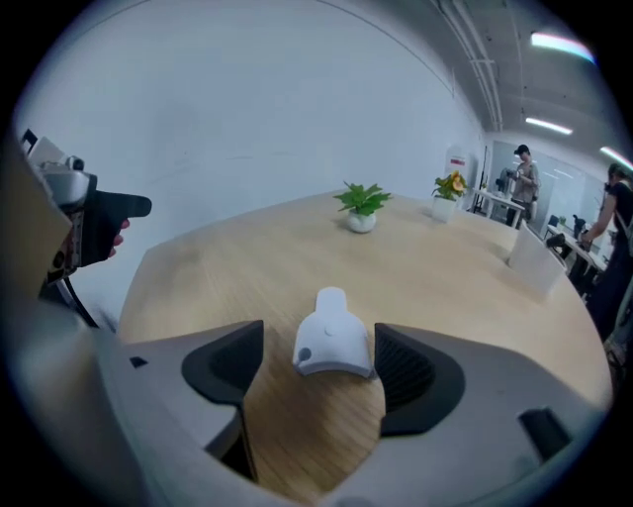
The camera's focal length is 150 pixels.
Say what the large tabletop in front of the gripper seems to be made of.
Light-coloured wood or wood laminate

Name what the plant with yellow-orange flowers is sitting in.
A white pot

Quick one: pixel (206, 320) nearer the lens than the spot located at (333, 340)?
Nope

What distance separates pixel (304, 152) from the camera? In centimeters, please.
72

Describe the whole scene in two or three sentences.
A gripper with black finger pads is open around a small white object on a light wooden table, with two potted plants further back. Another device with a black finger is visible at the left, near someone's fingertips. In the background, people stand near white tables in a room with bright ceiling lights.

